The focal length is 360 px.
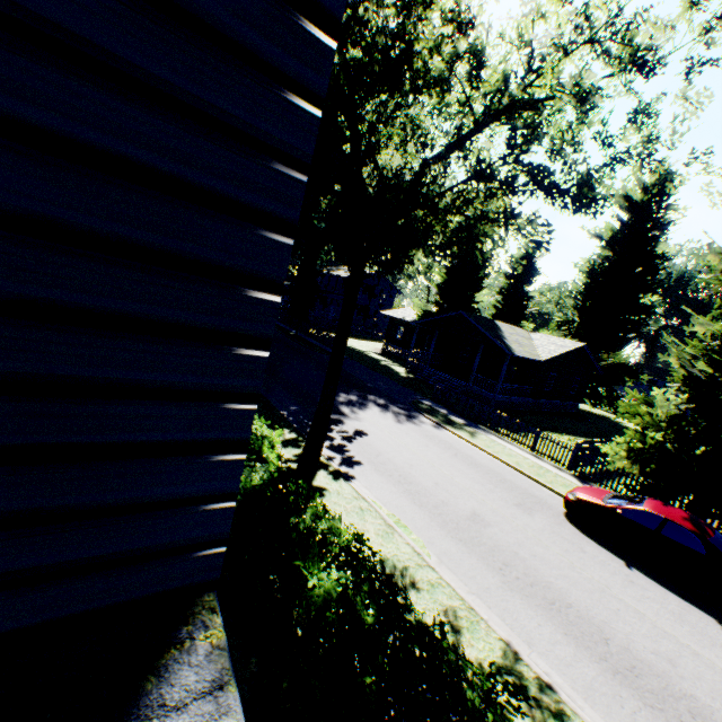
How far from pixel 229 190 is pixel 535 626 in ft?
31.8

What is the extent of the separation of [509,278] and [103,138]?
49.6m

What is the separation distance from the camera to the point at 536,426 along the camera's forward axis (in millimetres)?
25047

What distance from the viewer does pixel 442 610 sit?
23.3 ft

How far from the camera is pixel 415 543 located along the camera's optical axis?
9.16 m

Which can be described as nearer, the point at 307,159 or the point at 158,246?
the point at 158,246

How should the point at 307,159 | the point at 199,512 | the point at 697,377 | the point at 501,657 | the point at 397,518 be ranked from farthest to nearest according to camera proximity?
the point at 697,377
the point at 397,518
the point at 501,657
the point at 199,512
the point at 307,159

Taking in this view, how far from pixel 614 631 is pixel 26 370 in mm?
11192

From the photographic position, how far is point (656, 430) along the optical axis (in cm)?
1441

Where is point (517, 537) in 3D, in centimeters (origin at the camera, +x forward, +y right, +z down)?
(1063, 460, 520)

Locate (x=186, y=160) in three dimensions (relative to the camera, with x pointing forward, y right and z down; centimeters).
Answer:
(83, -40, -46)

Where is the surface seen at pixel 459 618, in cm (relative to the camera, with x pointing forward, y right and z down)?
(702, 192, 501)

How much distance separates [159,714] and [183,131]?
1.40 m

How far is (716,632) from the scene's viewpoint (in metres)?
8.78

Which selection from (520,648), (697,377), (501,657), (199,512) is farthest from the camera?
(697,377)

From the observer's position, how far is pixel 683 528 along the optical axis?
34.9 ft

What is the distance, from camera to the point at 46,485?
0.85 m

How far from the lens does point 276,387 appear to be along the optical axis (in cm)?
1889

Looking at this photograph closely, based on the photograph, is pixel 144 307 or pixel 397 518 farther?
pixel 397 518

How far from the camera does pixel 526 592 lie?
27.6 ft

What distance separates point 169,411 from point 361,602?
443 centimetres

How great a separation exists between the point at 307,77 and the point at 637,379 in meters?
43.5

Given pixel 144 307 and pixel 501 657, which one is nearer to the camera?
pixel 144 307
